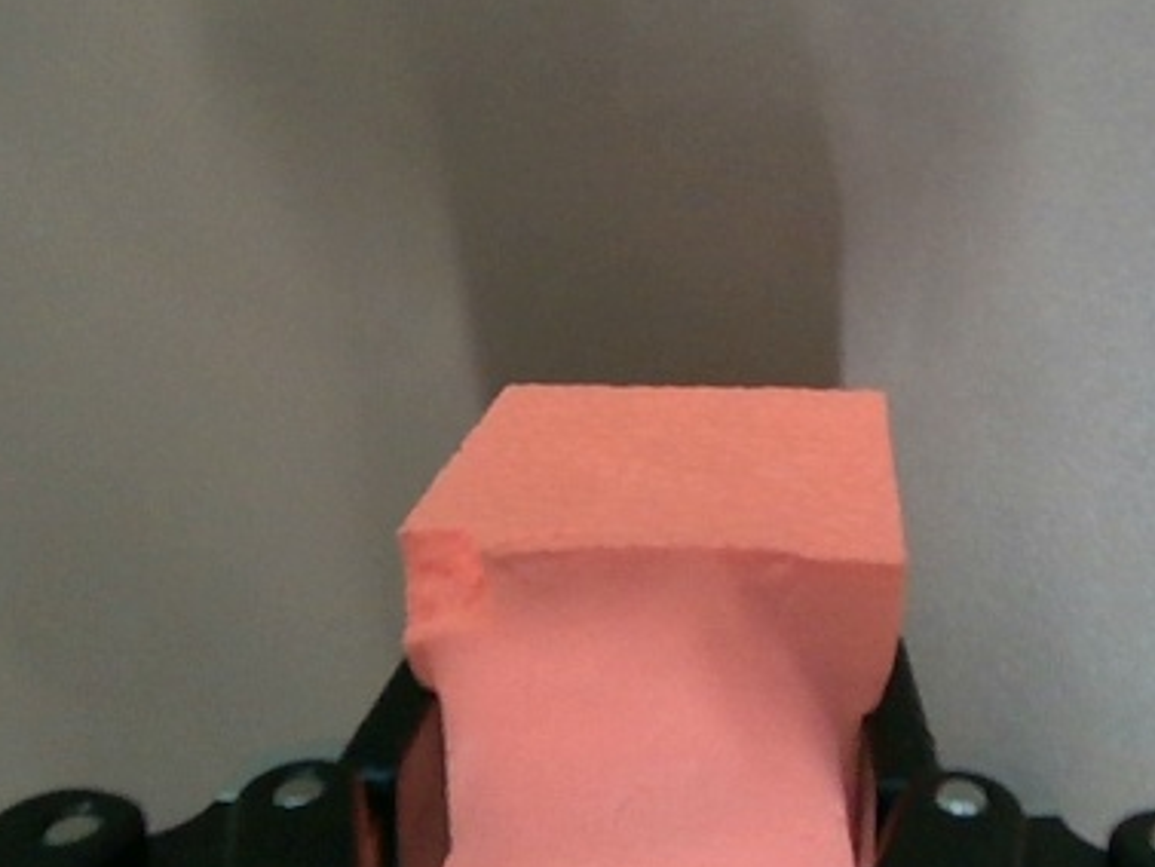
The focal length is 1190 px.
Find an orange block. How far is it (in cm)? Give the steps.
Position in the image: (654, 574)
Endpoints: (439, 695), (877, 695)
Size in pixels = 877 - 439 = 438 px
Physical size ~ 5.1 cm
Distance from the camera = focal length * physical size / size in pixels = 1190 * 5.1 / 438 = 13.9 cm
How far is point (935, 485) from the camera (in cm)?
21.9
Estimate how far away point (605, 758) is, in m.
0.139
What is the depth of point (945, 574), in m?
0.223
